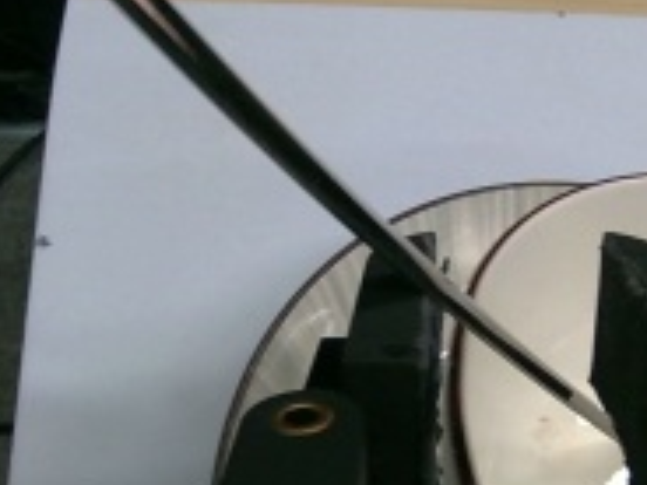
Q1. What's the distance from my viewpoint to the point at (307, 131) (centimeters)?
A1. 26.8 cm

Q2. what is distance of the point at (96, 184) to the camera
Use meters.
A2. 0.243 m

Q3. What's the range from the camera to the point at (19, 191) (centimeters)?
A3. 116.6 cm

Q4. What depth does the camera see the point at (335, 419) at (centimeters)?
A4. 6.9 cm

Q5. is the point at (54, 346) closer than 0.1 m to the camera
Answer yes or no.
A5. No

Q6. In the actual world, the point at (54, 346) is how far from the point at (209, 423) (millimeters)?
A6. 44 mm

